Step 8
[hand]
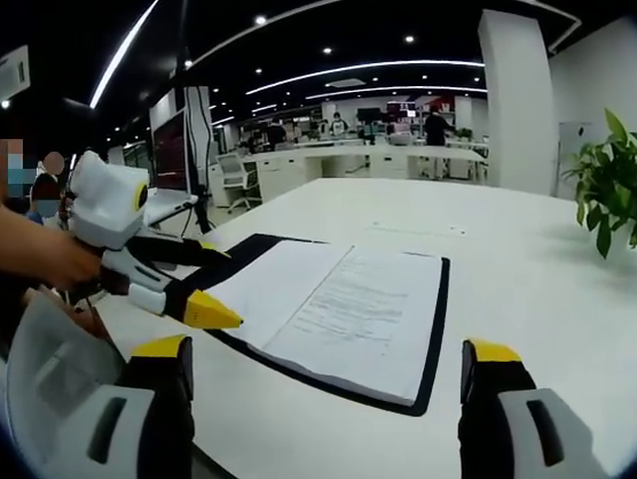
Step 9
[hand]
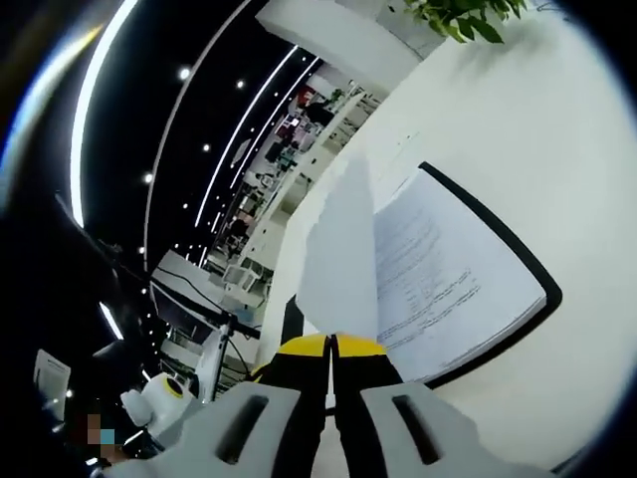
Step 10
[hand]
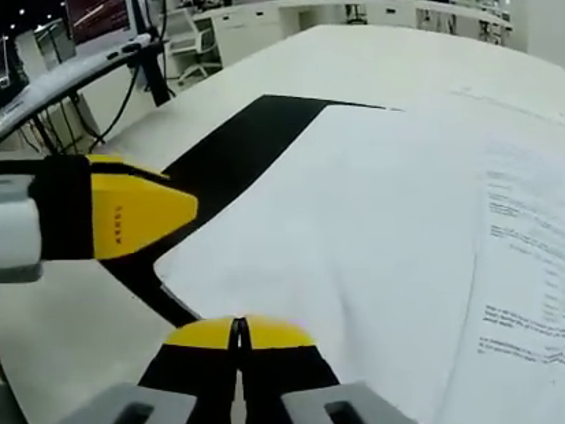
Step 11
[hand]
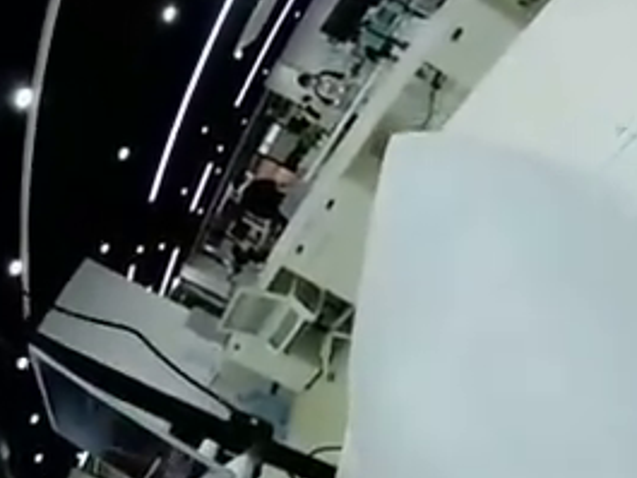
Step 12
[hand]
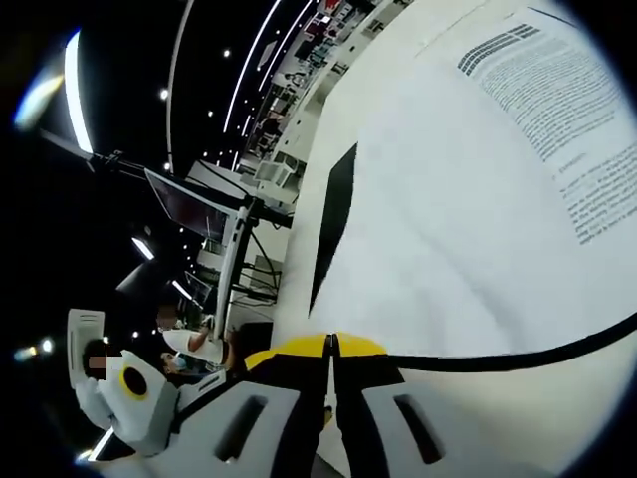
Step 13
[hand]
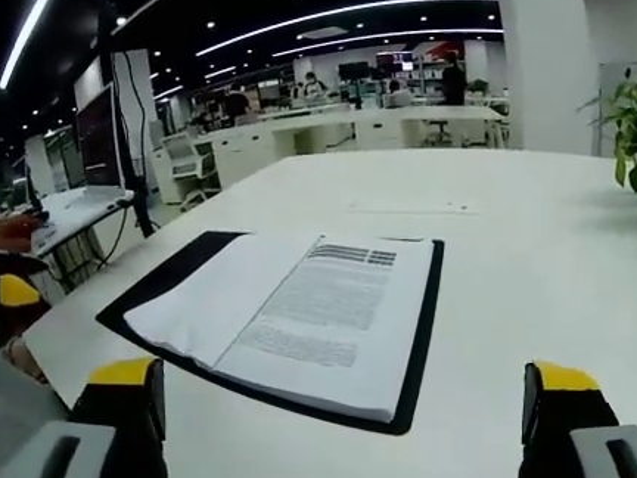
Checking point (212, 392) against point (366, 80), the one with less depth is point (212, 392).
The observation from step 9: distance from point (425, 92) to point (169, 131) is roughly 302.5 cm
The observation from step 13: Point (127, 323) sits 38.7 cm from the camera.
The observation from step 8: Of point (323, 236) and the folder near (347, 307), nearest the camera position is the folder near (347, 307).
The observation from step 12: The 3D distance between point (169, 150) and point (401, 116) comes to 403.0 cm.
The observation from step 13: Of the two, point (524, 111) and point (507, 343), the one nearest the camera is point (507, 343).
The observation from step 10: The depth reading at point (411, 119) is 29.0 cm.
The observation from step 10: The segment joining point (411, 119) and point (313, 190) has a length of 16.0 cm.
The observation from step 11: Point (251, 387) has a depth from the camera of 421.1 cm.
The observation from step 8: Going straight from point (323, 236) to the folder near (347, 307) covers 28.0 cm.
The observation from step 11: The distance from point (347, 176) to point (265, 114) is 377.8 cm.
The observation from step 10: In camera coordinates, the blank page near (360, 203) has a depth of 20.9 cm.
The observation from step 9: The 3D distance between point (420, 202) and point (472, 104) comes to 25.6 cm.
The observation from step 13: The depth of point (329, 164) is 104.2 cm.
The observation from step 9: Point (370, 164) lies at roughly 55.6 cm from the camera.
